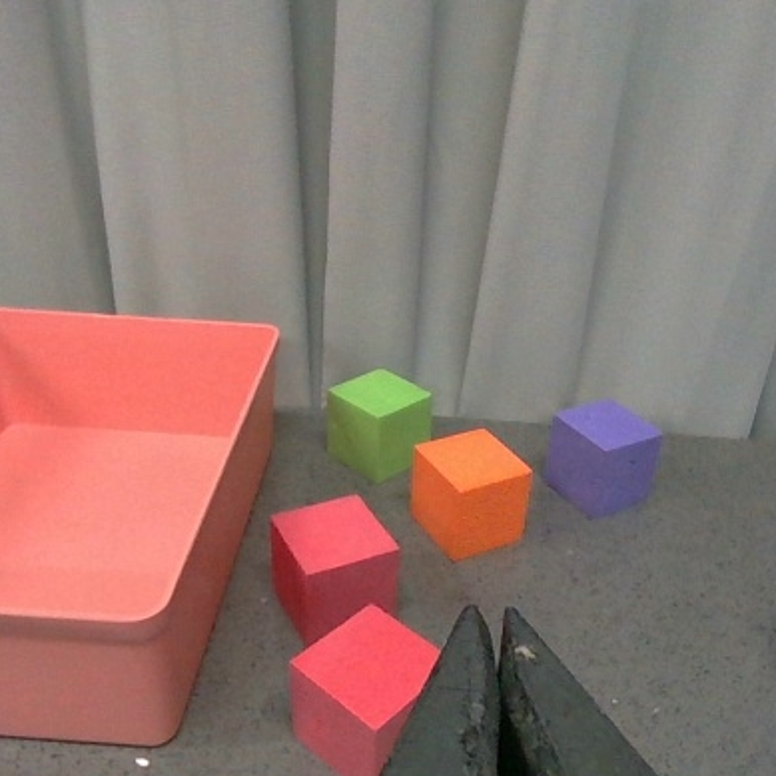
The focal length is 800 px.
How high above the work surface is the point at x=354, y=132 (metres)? 0.244
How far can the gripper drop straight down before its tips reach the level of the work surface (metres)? 0.272
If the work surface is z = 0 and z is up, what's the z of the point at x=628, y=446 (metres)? 0.061
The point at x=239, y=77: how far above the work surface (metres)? 0.273
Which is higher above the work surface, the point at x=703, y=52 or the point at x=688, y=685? point at x=703, y=52
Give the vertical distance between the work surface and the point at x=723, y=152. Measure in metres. 0.246
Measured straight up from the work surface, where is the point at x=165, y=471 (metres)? 0.000
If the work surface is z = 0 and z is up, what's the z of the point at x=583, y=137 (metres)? 0.250
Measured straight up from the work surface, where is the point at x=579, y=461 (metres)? 0.039
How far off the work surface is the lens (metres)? 0.342
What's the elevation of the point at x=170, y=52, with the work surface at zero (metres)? 0.286
